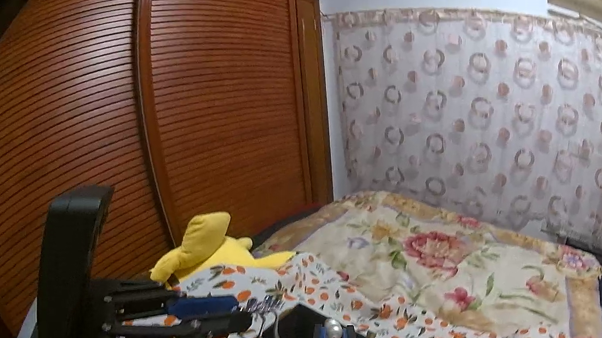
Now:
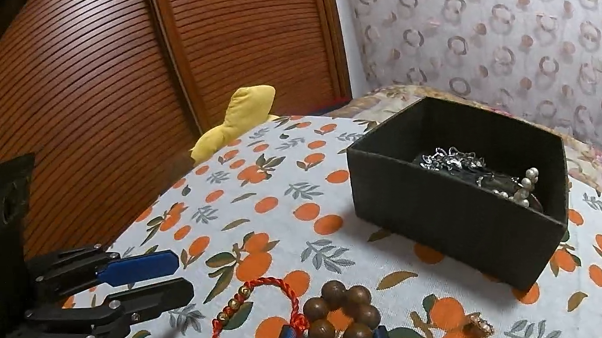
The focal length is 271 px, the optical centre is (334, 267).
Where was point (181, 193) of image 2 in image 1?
hidden
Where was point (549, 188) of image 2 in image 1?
out of view
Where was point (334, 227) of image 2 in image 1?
out of view
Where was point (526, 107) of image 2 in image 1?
[500, 204]
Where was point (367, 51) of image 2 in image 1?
[350, 146]
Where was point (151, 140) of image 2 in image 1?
[127, 236]
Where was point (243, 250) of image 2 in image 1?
out of view
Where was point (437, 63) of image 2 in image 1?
[416, 162]
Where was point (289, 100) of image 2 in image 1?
[258, 207]
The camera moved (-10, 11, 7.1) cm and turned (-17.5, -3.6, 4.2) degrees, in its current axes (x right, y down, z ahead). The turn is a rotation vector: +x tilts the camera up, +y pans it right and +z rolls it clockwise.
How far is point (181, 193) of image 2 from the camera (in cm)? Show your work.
Same point in image 1: hidden, so can't triangulate
Depth by eye: about 27.5 cm
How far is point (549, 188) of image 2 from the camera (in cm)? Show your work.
Same point in image 1: out of view, so can't triangulate
Depth by eye: about 15.3 cm
